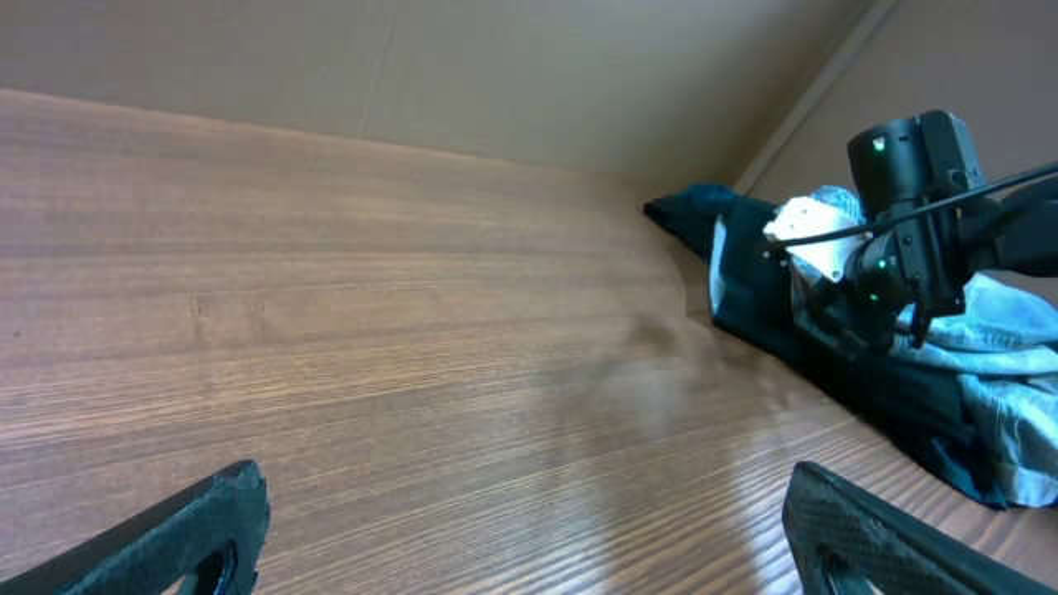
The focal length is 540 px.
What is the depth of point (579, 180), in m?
0.791
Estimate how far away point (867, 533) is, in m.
0.073
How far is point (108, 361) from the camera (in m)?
0.280
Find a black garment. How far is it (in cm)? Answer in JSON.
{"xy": [901, 394], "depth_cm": 53.2}
